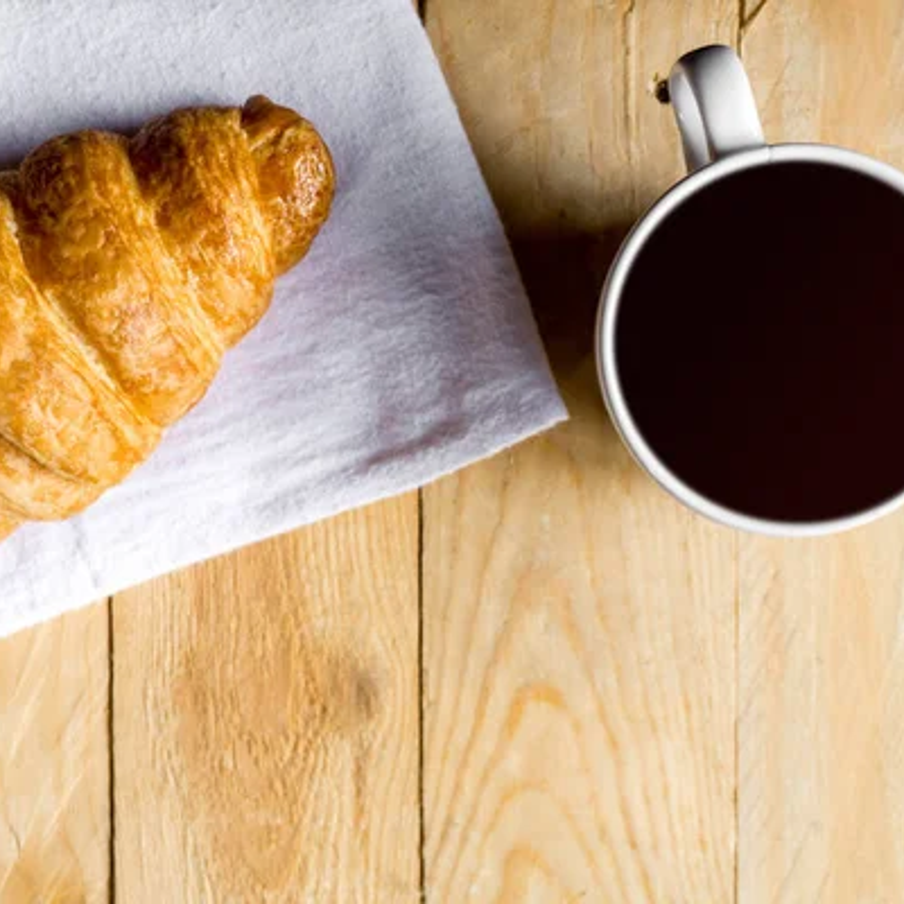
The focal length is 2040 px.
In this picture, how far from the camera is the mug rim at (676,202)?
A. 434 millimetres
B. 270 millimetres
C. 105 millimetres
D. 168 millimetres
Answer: A
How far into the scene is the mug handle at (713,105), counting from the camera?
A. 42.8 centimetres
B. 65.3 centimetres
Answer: A
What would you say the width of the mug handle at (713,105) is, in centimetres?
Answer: 1.7 centimetres
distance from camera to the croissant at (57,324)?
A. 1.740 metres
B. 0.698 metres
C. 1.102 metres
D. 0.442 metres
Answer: D
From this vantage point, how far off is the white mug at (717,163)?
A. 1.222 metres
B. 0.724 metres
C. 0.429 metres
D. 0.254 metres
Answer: C
